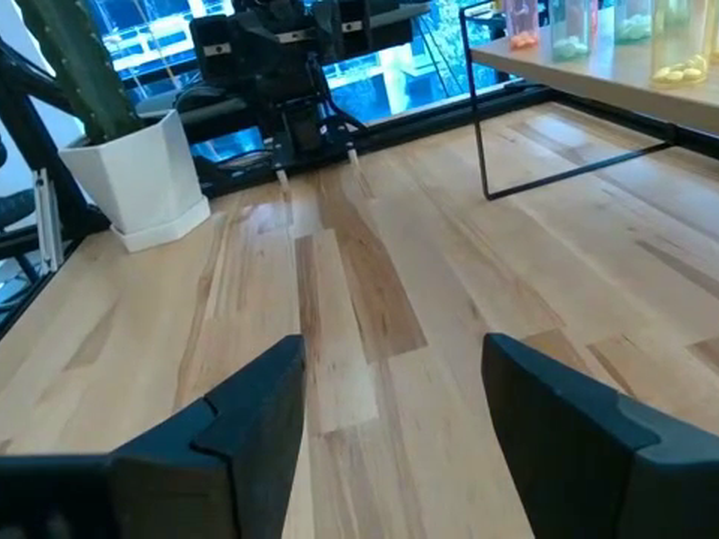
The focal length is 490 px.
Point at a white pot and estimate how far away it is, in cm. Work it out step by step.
Location: (134, 172)
Endpoints: (120, 138), (157, 243)
Size in the image = √((157 - 120)² + (243 - 138)²) = 111 px
Real size ≈ 13.3 cm
Depth = focal length · real size / size in the image = 490 · 13.3 / 111 = 58.7 cm
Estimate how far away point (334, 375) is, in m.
0.329
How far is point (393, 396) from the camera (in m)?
0.300
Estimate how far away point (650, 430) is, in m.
0.062
